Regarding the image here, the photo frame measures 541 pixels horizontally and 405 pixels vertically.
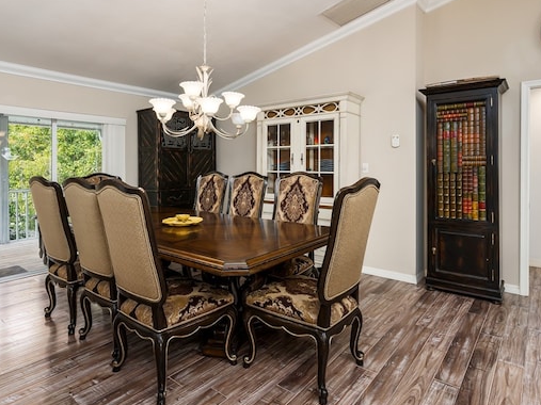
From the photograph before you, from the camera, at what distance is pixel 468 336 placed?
2752 millimetres

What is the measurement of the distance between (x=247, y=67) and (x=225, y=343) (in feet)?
12.4

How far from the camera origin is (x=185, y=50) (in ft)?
13.2

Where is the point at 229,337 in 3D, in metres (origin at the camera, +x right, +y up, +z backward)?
(-0.26, -0.84, -2.24)

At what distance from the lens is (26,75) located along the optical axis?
3.74 m

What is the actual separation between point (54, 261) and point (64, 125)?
8.63ft

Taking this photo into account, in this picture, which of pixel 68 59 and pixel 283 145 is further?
pixel 283 145

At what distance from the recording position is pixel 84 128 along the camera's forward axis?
4807mm

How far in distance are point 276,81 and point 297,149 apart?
1207 millimetres

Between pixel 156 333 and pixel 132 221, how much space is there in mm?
602

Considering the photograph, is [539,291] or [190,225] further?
[539,291]

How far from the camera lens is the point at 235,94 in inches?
105

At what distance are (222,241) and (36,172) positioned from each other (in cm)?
422

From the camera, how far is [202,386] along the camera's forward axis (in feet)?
6.67

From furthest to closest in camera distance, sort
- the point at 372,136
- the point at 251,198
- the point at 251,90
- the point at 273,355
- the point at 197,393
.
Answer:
the point at 251,90 → the point at 372,136 → the point at 251,198 → the point at 273,355 → the point at 197,393

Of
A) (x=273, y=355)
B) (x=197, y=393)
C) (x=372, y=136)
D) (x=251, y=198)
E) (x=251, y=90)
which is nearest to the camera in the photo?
(x=197, y=393)

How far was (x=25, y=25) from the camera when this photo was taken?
2.96 m

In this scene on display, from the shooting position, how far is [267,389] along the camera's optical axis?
2.03 meters

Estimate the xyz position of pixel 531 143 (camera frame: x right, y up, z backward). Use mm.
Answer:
(3157, 723, -4556)

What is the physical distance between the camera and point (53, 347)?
7.83 feet

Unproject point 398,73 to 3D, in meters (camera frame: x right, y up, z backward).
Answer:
(1.38, 1.41, -3.95)

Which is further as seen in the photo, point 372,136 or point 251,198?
point 372,136

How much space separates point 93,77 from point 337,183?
3.25m
